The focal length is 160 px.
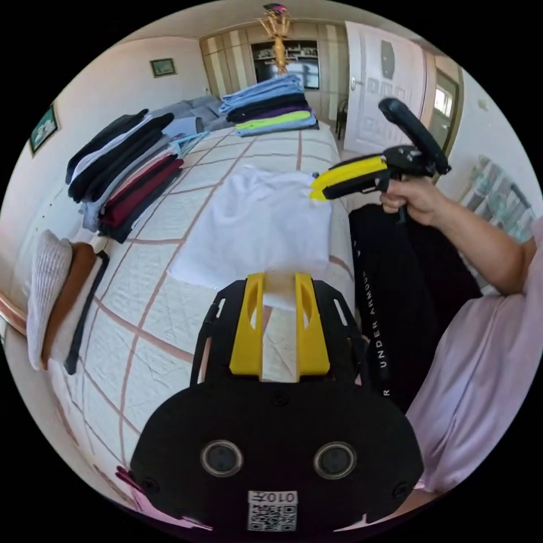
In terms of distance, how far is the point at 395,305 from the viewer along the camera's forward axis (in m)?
0.241

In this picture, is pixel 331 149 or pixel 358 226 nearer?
pixel 358 226

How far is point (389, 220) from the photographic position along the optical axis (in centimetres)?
30.4

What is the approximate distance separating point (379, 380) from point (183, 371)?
0.335 meters

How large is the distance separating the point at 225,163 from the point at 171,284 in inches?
18.16

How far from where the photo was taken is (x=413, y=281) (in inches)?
9.24

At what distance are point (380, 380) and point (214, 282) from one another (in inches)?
13.33

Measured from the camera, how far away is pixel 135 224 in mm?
373

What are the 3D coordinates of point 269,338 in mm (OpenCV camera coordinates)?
(-5, 79, 195)

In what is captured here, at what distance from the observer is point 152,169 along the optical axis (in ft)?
1.160

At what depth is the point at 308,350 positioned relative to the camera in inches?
2.71

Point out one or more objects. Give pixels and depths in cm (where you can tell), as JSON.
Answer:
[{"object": "white short sleeve shirt", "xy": [255, 225]}, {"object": "quilted bed", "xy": [141, 316], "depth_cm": 22.8}]

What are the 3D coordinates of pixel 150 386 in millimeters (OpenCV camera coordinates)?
(-195, 173, 170)

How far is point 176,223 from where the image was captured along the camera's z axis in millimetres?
329

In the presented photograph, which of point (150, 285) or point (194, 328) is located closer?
point (194, 328)

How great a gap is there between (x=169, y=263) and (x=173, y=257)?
15 mm

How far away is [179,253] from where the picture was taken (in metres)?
0.263
